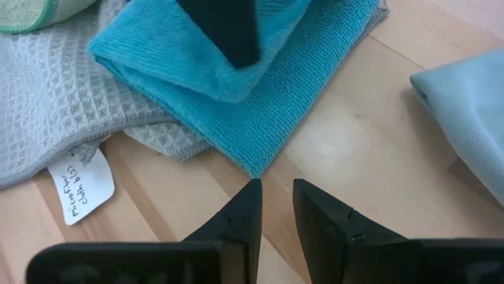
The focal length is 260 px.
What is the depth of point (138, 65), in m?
0.118
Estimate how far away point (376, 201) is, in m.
0.128
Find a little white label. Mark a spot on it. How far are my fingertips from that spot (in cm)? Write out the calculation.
Where the fingertips would meet: pixel (277, 186), depth ≈ 10.9 cm
Little white label: pixel (83, 181), depth ≈ 15.3 cm
Ahead = object depth - fingertip depth = 15.3 - 10.9 = 4.4 cm
Right of the fingertips ≈ -11.4 cm
Down from the fingertips ≈ 0.4 cm
Straight-line distance = sqrt(ahead^2 + right^2 + down^2) = sqrt(4.4^2 + (-11.4)^2 + 0.4^2) = 12.2 cm
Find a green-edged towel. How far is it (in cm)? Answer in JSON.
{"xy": [27, 15], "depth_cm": 16.9}
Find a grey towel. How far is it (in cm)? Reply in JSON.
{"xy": [67, 105], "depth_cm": 14.4}
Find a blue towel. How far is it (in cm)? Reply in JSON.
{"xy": [459, 87], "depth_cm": 12.4}
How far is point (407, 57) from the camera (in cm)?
15.3
